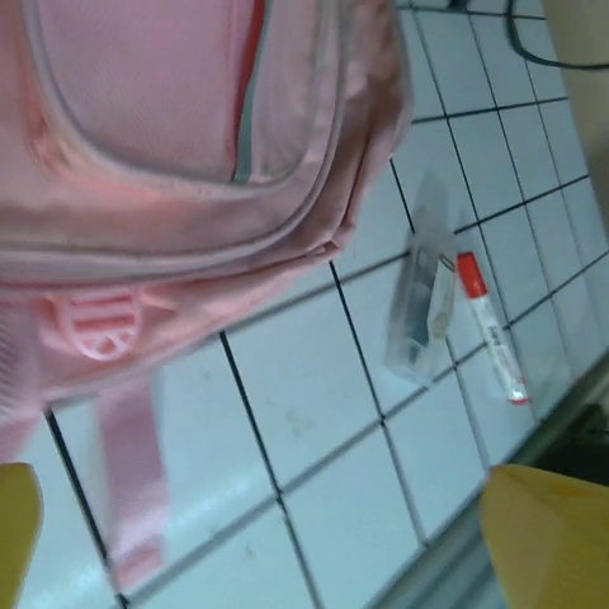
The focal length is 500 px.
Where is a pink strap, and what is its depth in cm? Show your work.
Position in the image: (133, 470)
Edges: (128, 385), (142, 581)
Apparent span = √((142 − 128)² + (581 − 385)²) = 196 px
Real span ≈ 9.3 cm
Distance = focal length × real span / apparent span = 500 × 9.3 / 196 = 23.7 cm
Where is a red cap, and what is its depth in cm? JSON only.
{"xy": [471, 274], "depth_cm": 41.8}
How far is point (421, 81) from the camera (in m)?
0.433
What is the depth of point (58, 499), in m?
0.221
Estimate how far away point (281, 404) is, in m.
0.300
